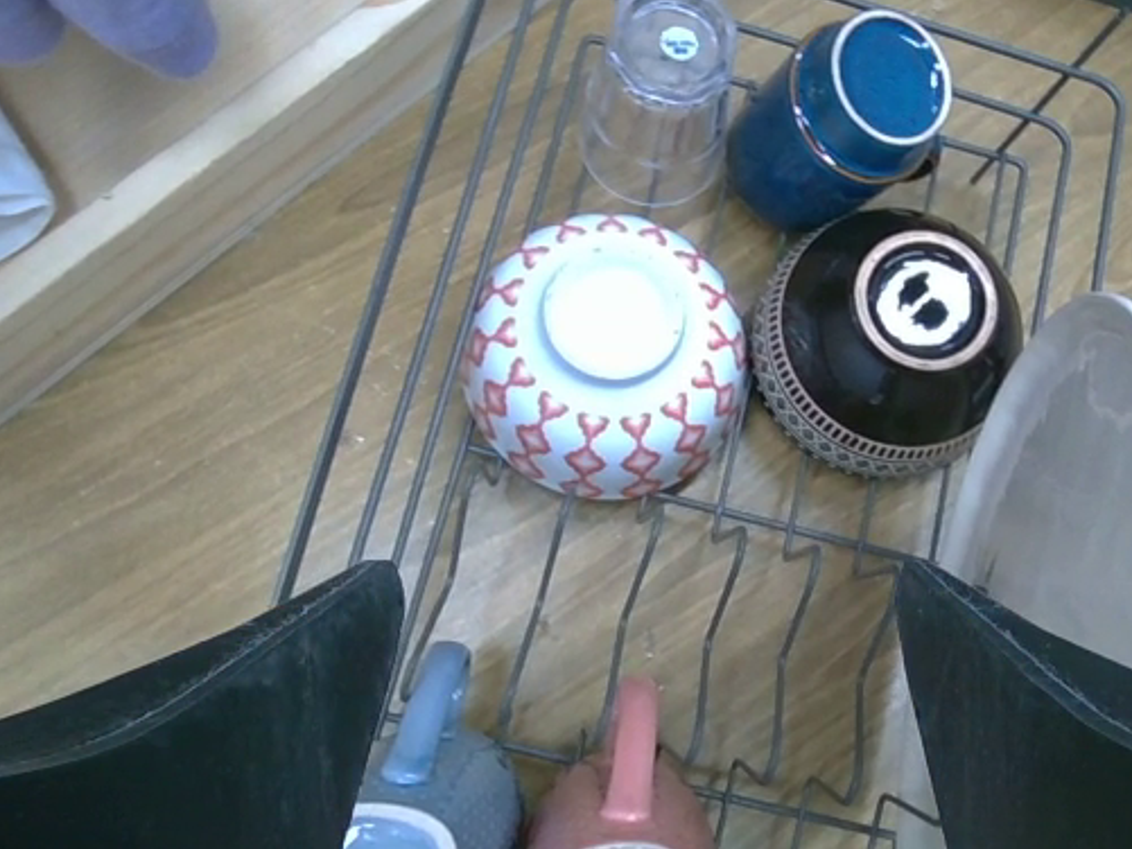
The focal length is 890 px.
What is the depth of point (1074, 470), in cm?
26.4
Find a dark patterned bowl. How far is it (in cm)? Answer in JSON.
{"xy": [886, 330], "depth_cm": 31.6}
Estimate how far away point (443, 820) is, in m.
0.252
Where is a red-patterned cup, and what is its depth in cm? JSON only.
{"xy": [620, 845], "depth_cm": 25.2}
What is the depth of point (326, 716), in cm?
12.0
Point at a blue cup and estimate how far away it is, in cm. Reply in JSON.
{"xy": [850, 111], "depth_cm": 30.8}
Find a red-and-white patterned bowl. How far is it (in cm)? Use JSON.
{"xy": [604, 360], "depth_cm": 30.7}
